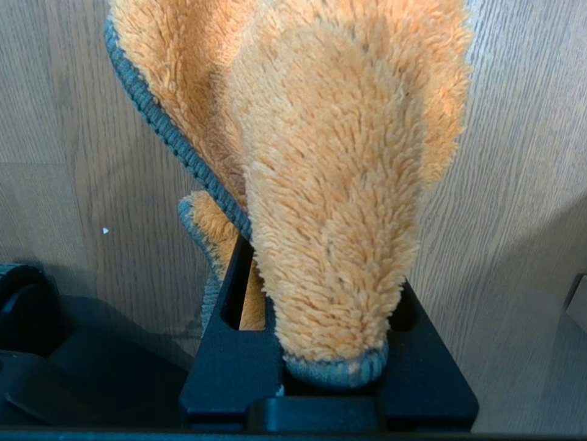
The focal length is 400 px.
1. Estimate the distance from the camera to the spot at [514, 143].
0.416 m.
2. Estimate the distance from the camera to the spot at [475, 199].
0.444 m.
3. Estimate the distance from the camera to the spot at [526, 392].
0.577 m.
4. Estimate the distance from the camera to the spot at [150, 360].
0.518 m.
